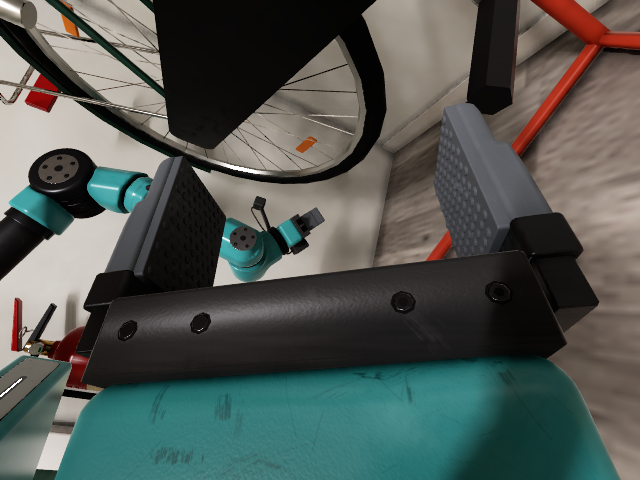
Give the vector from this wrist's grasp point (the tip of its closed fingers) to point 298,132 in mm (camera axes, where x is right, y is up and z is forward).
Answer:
(-80, 381, 1077)

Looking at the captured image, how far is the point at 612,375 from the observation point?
1.540 ft

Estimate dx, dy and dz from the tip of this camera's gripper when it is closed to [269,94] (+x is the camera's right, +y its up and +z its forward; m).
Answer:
(-0.068, 0.171, 0.304)

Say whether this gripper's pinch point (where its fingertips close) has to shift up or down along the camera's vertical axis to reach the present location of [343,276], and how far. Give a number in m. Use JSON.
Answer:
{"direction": "down", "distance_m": 0.036}

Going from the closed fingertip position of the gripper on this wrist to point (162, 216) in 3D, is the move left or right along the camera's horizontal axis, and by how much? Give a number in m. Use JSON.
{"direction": "left", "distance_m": 0.050}

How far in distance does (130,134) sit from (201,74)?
0.53 metres

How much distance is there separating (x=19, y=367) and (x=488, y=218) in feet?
2.25

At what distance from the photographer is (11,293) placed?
2.668 feet

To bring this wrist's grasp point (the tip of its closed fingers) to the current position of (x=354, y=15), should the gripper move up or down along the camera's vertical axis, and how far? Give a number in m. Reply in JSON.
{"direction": "up", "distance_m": 0.184}

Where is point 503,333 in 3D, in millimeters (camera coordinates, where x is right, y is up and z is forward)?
(32, -16, 56)

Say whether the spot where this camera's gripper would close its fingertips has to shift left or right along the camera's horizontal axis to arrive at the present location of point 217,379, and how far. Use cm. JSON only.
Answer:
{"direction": "left", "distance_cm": 1.9}

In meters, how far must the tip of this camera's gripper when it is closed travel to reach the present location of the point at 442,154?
0.05

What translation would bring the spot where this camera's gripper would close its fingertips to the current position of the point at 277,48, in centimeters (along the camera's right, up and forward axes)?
(-4.6, 18.7, 22.7)

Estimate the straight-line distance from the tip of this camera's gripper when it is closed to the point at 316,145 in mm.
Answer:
1148

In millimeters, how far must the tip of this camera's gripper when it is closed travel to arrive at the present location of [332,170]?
637

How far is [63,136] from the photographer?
915 mm

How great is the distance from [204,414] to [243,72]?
1.415ft

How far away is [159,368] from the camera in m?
0.07

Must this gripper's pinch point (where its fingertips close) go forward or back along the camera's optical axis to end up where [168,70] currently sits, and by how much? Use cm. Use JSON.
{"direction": "forward", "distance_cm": 30.5}

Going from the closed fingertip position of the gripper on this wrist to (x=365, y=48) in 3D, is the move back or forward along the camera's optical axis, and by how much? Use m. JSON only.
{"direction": "forward", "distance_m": 0.288}
